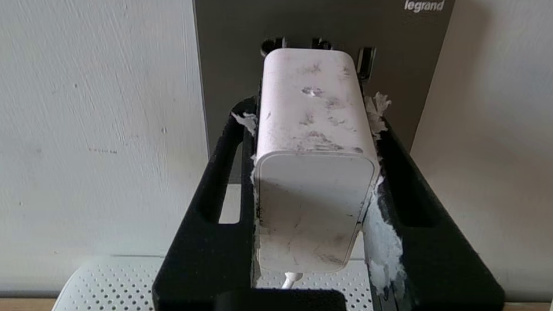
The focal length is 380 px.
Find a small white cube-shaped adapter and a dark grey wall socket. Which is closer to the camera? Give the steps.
Small white cube-shaped adapter: pixel (316, 174), depth ≈ 8.8 cm
Dark grey wall socket: pixel (388, 16), depth ≈ 12.6 cm
Comparison: 8.8 < 12.6
Closer to the camera: small white cube-shaped adapter
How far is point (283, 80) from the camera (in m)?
0.105
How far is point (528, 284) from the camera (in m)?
0.209
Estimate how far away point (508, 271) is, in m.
0.204
